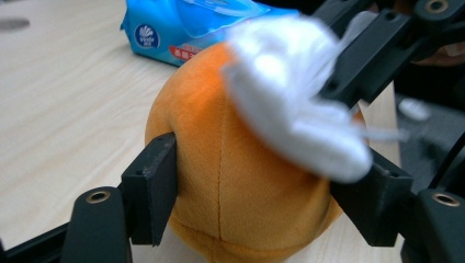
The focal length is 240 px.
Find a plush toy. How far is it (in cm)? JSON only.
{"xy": [256, 206], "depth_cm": 7.7}
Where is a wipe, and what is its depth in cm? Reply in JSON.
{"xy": [286, 47], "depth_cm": 5.9}
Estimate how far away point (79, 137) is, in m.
0.20
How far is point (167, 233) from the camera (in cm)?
15.1
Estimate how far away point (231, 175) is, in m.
0.08
